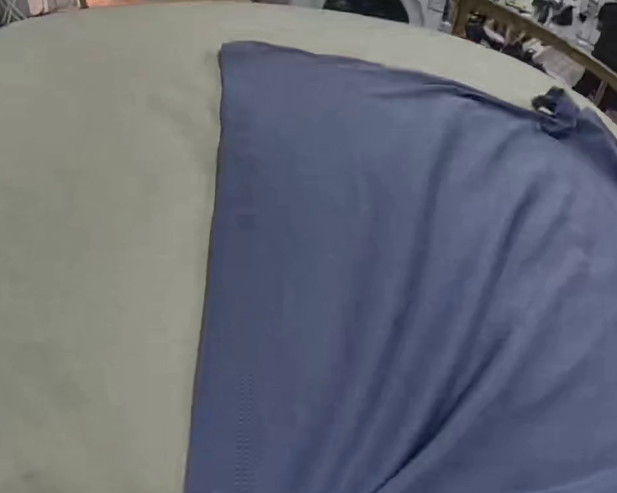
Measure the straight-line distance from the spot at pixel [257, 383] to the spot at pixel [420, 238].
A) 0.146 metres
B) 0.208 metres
A
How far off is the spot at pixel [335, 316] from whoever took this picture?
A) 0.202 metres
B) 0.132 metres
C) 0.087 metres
A
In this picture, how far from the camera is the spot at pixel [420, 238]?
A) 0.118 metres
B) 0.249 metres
B
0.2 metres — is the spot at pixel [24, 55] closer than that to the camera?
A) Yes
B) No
B
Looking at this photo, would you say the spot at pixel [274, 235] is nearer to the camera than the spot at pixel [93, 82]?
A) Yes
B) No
A
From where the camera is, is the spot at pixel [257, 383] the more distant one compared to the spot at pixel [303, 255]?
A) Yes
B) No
B
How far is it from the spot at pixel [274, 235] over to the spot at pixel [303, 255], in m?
0.020 metres
